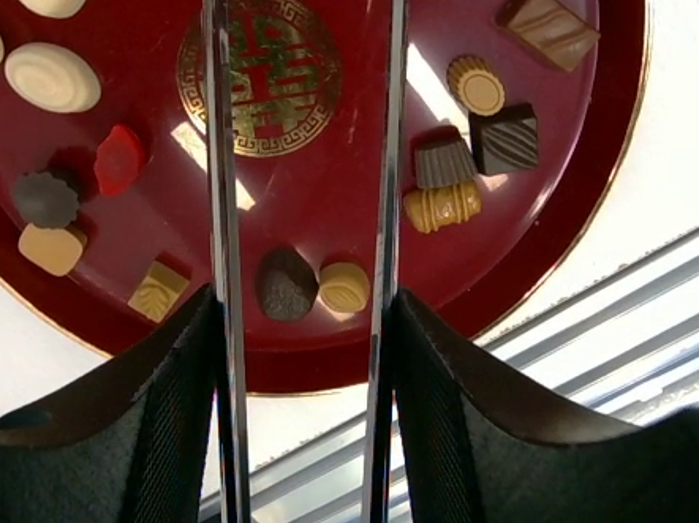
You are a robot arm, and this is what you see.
Input: If I put my fingers on the right side of the chocolate at (x=532, y=18), from the camera's view, are they between the chocolate at (x=532, y=18) and the round gold emblem at (x=287, y=62)?
Output: No
Input: Poking the chocolate at (x=532, y=18) so it moves toward the image's vertical centre line: right or left side?
Output: Right
